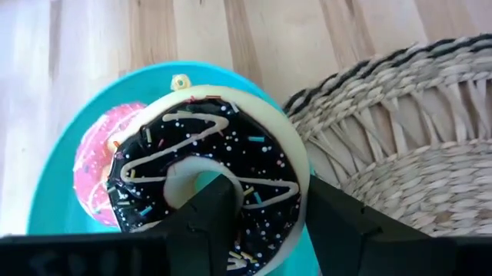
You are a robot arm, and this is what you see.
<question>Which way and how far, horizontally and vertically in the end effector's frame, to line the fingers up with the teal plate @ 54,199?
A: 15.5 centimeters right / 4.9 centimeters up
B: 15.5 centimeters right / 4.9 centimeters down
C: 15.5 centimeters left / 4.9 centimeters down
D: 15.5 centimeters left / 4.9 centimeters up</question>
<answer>C</answer>
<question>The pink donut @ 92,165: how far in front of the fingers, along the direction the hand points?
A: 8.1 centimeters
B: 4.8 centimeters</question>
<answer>B</answer>
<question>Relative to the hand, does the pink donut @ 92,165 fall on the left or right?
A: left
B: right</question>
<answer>A</answer>
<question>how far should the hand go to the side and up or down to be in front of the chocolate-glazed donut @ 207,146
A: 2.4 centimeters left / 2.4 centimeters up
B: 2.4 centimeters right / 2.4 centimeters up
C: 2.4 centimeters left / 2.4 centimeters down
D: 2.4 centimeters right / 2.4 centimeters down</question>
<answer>A</answer>
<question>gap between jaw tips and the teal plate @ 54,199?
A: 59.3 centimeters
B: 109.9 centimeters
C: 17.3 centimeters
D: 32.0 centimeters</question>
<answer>C</answer>
